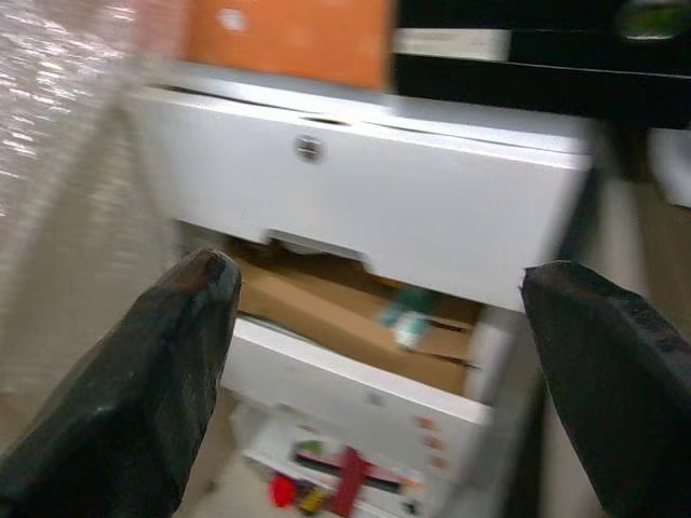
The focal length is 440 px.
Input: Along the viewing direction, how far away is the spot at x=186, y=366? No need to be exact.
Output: The spot at x=186, y=366 sits about 7 centimetres away.
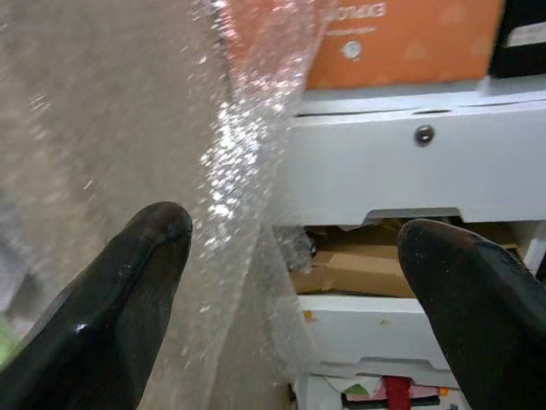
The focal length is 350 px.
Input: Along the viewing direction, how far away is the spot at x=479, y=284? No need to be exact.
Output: The spot at x=479, y=284 sits about 7 centimetres away.
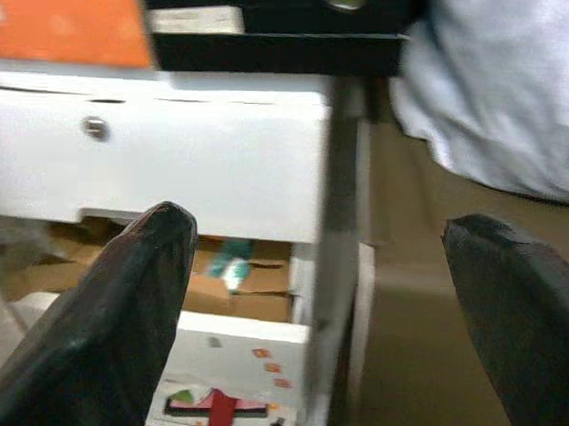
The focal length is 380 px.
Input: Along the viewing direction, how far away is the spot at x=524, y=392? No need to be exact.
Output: The spot at x=524, y=392 sits about 7 centimetres away.
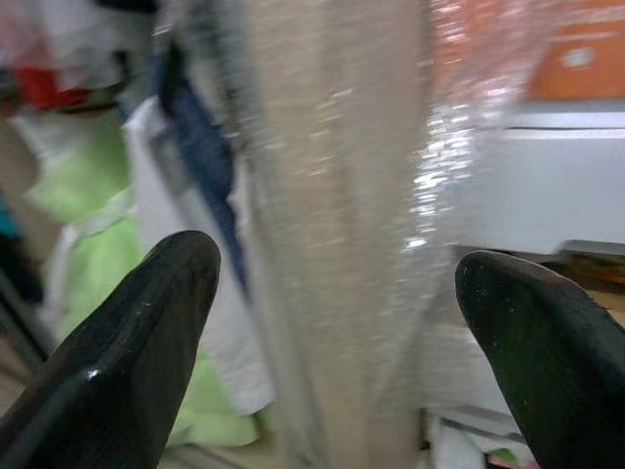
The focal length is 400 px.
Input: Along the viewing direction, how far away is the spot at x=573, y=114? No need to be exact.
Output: The spot at x=573, y=114 sits about 38 centimetres away.
